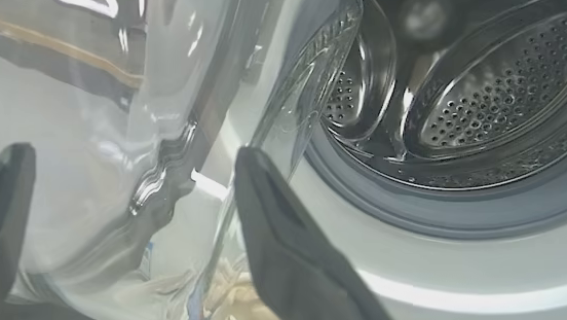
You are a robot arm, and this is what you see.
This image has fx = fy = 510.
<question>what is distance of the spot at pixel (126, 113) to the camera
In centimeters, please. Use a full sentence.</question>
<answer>From the lens, the spot at pixel (126, 113) is about 18.1 centimeters away.</answer>
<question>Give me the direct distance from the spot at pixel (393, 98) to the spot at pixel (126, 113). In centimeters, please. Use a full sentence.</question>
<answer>Between the spot at pixel (393, 98) and the spot at pixel (126, 113), the distance is 77.4 centimeters.</answer>
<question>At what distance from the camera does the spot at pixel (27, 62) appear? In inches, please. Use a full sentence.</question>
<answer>The distance between the lens and the spot at pixel (27, 62) is 6.0 inches.</answer>
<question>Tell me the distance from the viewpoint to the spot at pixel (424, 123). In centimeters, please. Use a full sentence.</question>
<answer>From the viewpoint of this photo, the spot at pixel (424, 123) is 91.9 centimeters away.</answer>
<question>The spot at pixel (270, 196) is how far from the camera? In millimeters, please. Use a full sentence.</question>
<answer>From the viewpoint of this photo, the spot at pixel (270, 196) is 96 millimeters away.</answer>
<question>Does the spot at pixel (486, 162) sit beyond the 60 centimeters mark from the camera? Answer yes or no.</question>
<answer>yes</answer>
